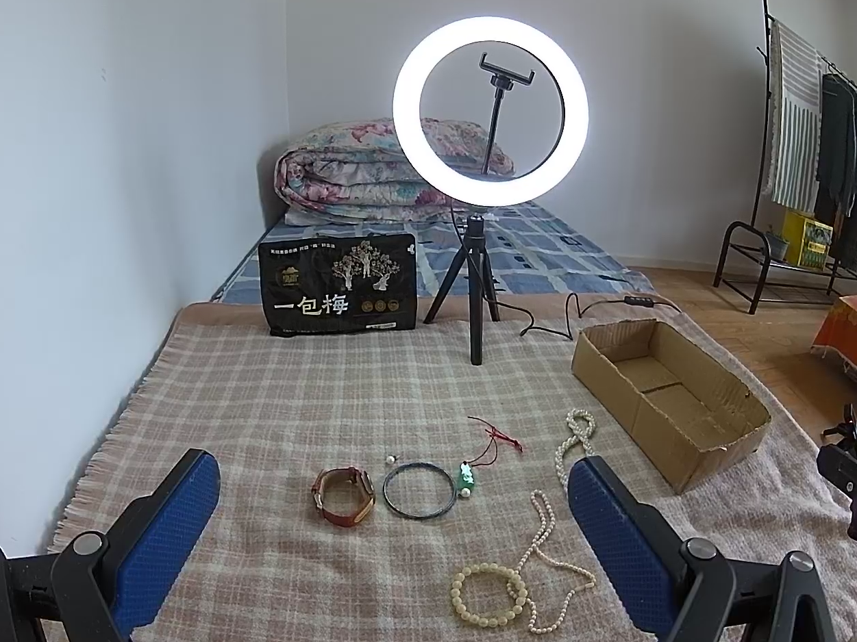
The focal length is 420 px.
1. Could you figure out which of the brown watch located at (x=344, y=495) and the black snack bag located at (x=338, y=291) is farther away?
Looks like the black snack bag.
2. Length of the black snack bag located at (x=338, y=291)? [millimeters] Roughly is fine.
Estimated 236 mm.
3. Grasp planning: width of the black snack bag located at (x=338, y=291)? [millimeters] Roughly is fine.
roughly 147 mm
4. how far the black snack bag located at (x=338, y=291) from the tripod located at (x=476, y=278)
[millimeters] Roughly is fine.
About 205 mm, straight-line.
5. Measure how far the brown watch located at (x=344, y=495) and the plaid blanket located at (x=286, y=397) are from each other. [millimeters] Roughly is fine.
I get 172 mm.
